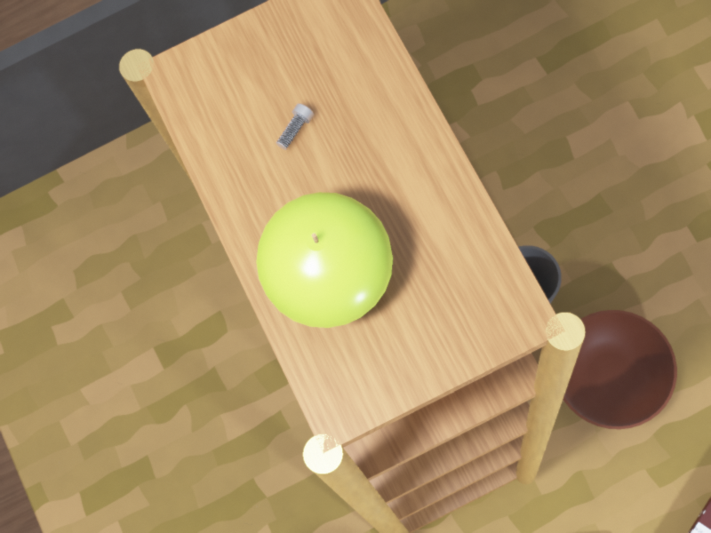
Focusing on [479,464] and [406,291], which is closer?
[406,291]

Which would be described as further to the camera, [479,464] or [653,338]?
[653,338]

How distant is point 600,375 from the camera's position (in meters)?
1.34

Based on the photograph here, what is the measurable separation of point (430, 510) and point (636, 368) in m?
0.27

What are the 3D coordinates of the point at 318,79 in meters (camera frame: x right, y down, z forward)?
(-0.022, -0.114, 0.745)

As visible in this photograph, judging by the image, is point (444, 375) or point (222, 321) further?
point (222, 321)

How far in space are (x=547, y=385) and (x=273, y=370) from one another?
63.6cm

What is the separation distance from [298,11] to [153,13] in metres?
0.57

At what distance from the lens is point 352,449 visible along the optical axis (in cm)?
84.4

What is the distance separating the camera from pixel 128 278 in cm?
143.3

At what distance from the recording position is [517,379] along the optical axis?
846mm

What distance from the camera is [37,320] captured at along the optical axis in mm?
1430

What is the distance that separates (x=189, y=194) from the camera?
4.775ft

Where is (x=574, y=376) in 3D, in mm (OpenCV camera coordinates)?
(240, 120, 1340)

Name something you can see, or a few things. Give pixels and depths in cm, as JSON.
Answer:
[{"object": "bowl", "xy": [621, 371], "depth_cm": 134.1}]

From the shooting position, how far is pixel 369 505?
87.8 centimetres

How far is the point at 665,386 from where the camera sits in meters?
1.31

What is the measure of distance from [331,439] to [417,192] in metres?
0.15
